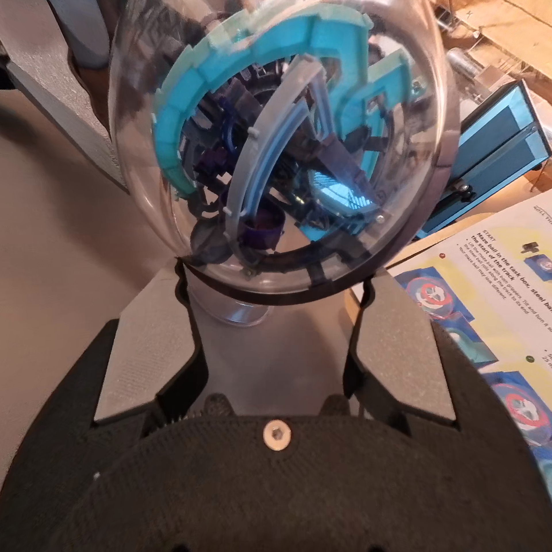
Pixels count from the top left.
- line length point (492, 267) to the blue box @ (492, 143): 41.9 cm
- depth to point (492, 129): 47.3 cm
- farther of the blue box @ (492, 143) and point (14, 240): The blue box @ (492, 143)
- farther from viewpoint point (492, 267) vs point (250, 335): Point (492, 267)
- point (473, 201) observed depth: 61.3 cm
